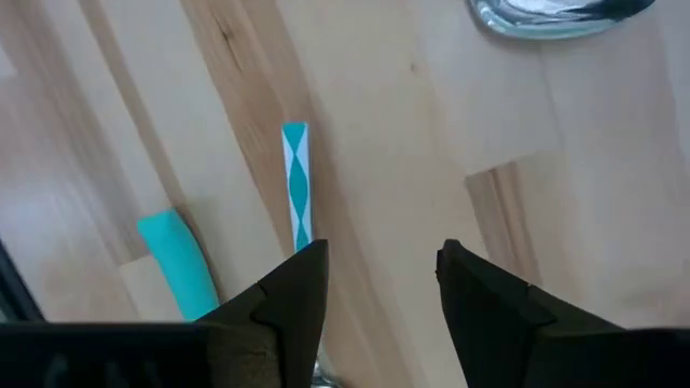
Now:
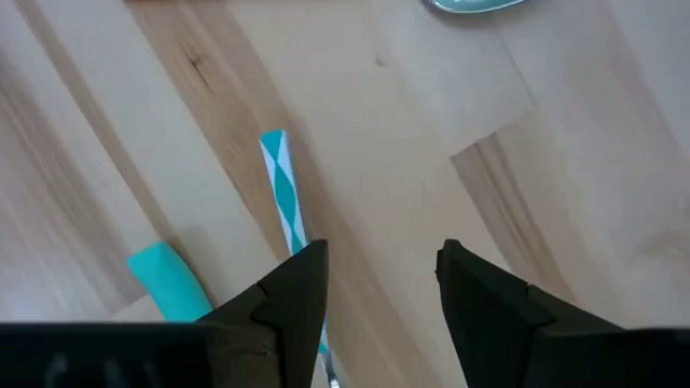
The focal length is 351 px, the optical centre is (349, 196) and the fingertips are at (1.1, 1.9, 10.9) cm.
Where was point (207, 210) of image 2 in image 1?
[219, 185]
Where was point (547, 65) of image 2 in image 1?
[582, 103]
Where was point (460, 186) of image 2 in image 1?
[468, 207]
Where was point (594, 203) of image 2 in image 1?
[596, 249]
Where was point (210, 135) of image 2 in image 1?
[231, 112]
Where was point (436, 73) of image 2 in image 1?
[468, 91]
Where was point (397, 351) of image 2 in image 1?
[379, 350]
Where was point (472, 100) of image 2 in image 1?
[498, 126]
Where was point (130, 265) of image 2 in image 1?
[139, 226]
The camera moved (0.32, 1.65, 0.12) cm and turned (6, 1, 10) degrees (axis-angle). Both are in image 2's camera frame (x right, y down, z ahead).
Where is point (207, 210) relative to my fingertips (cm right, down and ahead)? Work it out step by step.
Match in image 1: (219, 185)
Lens distortion: small
Without the rotation = (219, 185) rotated by (-6, -1, -10) degrees = (215, 245)
Parallax in y = 245 − 210 = 35 px
Pixels from centre = 245 − 196 = 49 px
Depth = (focal length × move down − pixels from centre × move ahead) ÷ parallax = (351 × 1.65 − 49 × 0.12) ÷ 35 = (579.15 − 5.88) ÷ 35 = 573.27 ÷ 35 = 16.4 cm
Right of the camera = (x − centre x) × depth ÷ focal length = (207 − 349) × 16.4 ÷ 351 = -6.6 cm
Down from the camera = (y − centre y) × depth ÷ focal length = (210 − 196) × 16.4 ÷ 351 = 0.7 cm
From the fingertips = (right, down, depth) − fingertips = (-6.6, 0.7, 16.4) − (1.1, 1.9, 10.9) = (-7.7, -1.2, 5.5) cm
Between the fingers? no
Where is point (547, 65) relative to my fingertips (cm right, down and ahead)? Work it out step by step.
Match in image 1: (582, 103)
Lens distortion: small
Without the rotation = (582, 103) rotated by (-6, -1, -10) degrees = (551, 105)
Parallax in y = 105 − 65 = 40 px
Pixels from centre = 105 − 196 = -91 px
Depth = (focal length × move down − pixels from centre × move ahead) ÷ parallax = (351 × 1.65 − (-91) × 0.12) ÷ 40 = (579.15 − (-10.92)) ÷ 40 = 590.07 ÷ 40 = 14.8 cm
Right of the camera = (x − centre x) × depth ÷ focal length = (547 − 349) × 14.8 ÷ 351 = 8.3 cm
Down from the camera = (y − centre y) × depth ÷ focal length = (65 − 196) × 14.8 ÷ 351 = -5.5 cm
From the fingertips = (right, down, depth) − fingertips = (8.3, -5.5, 14.8) − (1.1, 1.9, 10.9) = (7.2, -7.4, 3.9) cm
Between the fingers? no
